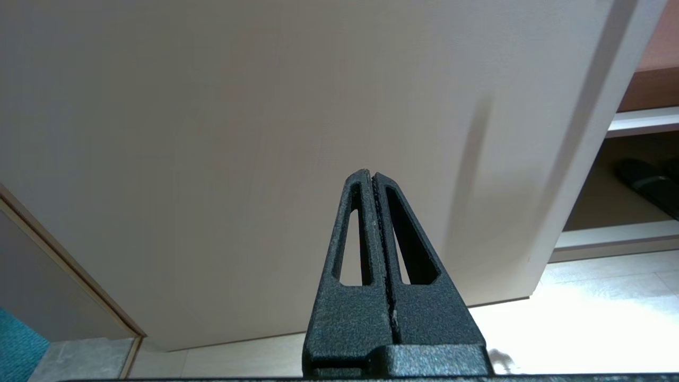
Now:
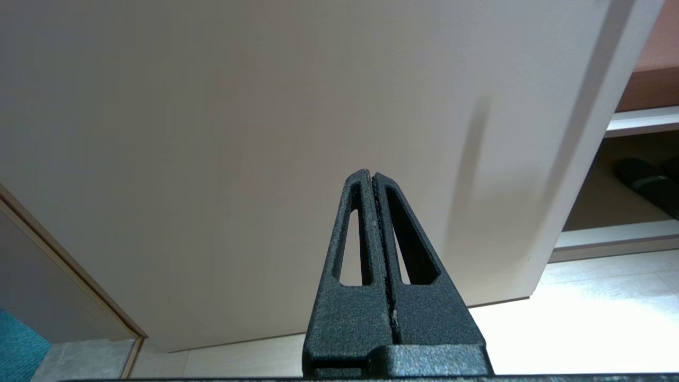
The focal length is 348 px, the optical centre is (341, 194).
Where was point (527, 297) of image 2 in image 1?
[527, 297]
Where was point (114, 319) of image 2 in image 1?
[113, 318]
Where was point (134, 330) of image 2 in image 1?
[133, 329]
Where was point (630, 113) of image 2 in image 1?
[632, 114]
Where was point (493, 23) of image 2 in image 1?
[495, 23]
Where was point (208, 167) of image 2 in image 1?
[207, 167]
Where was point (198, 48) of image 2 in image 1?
[197, 47]
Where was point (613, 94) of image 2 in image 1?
[615, 94]
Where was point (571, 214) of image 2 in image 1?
[572, 214]
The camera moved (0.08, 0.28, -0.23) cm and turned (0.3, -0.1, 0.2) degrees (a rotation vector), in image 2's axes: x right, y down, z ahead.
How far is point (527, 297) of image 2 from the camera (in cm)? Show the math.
In image 1: (527, 297)
Lens distortion: small
With the camera's turn undone = (527, 297) rotated by (-0.3, 0.1, -0.2) degrees = (528, 298)
Parallax in x = 528 - 527 = 1 px, too small to triangulate
Depth by eye: about 88.2 cm
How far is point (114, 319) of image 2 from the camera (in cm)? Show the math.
In image 1: (113, 318)
Lens distortion: small
With the camera's turn undone = (113, 318) rotated by (-0.3, 0.1, -0.2) degrees = (114, 321)
Parallax in y = 321 - 319 = 2 px, too small to triangulate
Depth by eye: about 78.0 cm
